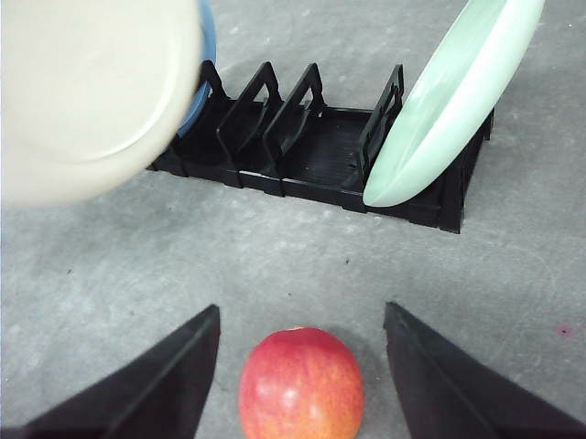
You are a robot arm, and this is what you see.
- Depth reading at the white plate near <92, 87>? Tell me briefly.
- The white plate near <92, 87> appears at a camera distance of 290 millimeters.
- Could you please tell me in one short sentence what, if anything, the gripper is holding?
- The gripper does not appear to be holding anything.
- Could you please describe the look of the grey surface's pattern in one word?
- Mottled
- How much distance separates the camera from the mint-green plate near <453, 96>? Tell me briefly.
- In this image, the depth of the mint-green plate near <453, 96> is roughly 215 millimeters.
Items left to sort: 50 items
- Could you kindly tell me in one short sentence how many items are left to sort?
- There are 50 items left to sort.
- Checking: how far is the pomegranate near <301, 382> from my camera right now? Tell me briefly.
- The pomegranate near <301, 382> lies at roughly 230 millimeters from the camera.
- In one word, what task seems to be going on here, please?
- Picking
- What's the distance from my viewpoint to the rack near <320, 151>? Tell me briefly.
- The rack near <320, 151> appears at a camera distance of 424 millimeters.
